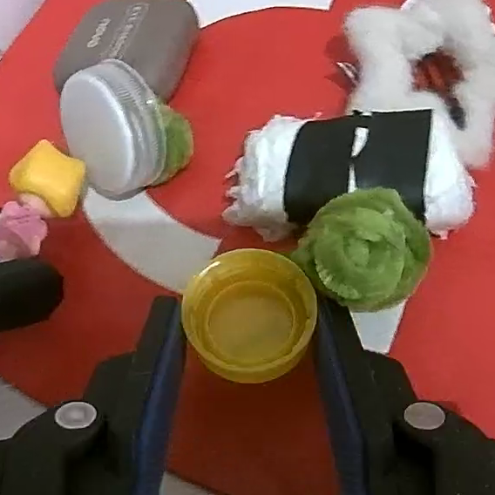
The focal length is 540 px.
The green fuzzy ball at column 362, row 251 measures 2.6 cm across.
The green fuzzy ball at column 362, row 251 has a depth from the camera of 11.0 cm.
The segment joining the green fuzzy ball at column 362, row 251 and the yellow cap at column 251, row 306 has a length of 3.0 cm.
